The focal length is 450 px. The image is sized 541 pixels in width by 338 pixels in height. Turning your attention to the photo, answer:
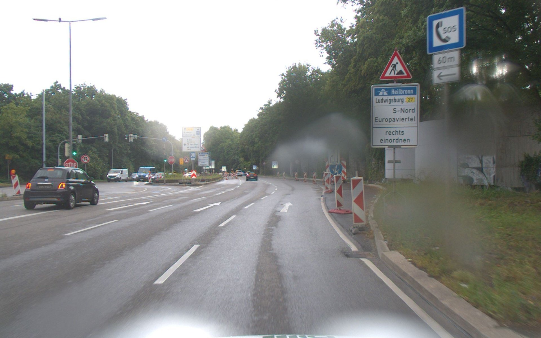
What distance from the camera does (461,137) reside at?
28728mm

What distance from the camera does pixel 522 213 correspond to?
467 inches

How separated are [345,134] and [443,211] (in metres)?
42.3

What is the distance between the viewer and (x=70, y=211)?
1541 cm

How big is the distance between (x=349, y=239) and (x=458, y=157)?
21.9 meters

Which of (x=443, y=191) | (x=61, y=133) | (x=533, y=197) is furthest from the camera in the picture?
(x=61, y=133)

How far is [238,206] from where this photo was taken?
18465mm

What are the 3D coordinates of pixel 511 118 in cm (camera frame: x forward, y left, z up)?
(2369, -1231, 238)

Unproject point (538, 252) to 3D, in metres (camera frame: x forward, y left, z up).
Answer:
(7.01, -4.06, -1.26)

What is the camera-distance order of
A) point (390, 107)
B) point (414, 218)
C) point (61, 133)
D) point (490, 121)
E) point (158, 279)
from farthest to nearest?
1. point (61, 133)
2. point (490, 121)
3. point (390, 107)
4. point (414, 218)
5. point (158, 279)

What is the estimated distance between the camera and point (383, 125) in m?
12.3

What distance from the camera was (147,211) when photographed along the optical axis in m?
15.7

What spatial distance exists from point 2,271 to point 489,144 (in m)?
27.1

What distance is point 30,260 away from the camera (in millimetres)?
7309

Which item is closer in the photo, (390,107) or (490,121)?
(390,107)

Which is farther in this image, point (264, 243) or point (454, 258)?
point (264, 243)

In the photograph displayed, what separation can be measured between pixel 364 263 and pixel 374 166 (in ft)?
134

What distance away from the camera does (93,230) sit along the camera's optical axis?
1073 centimetres

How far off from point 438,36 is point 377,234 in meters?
4.76

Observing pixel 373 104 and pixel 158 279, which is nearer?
pixel 158 279

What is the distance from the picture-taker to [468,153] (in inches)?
1123

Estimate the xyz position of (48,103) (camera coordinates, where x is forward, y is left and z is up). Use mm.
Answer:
(71608, 35640, 9478)

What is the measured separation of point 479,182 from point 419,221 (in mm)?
12306
